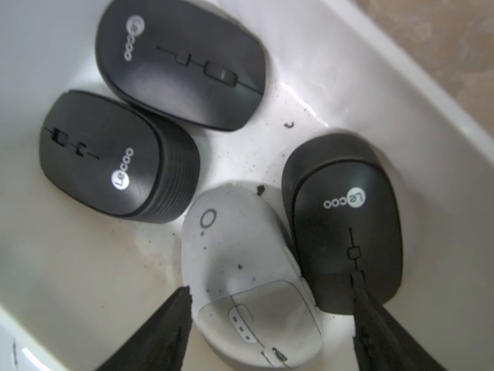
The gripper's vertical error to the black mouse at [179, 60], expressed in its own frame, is 8.8 cm up.
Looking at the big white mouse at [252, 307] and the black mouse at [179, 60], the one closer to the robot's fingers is the big white mouse.
